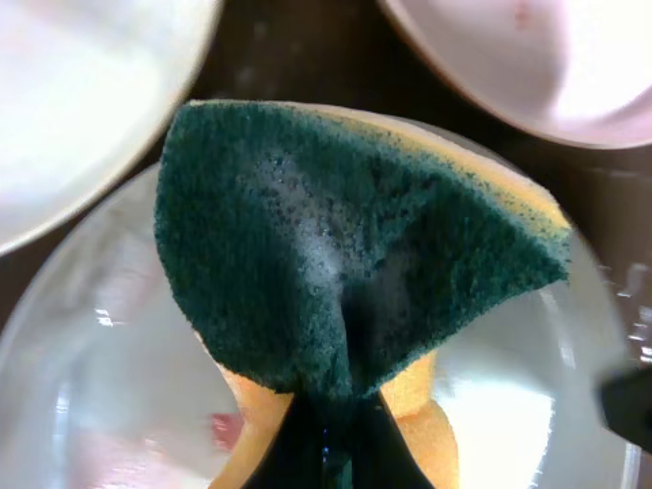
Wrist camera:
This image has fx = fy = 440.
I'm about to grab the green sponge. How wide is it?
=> Roughly 2.6 inches
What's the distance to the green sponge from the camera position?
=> Roughly 3.2 inches
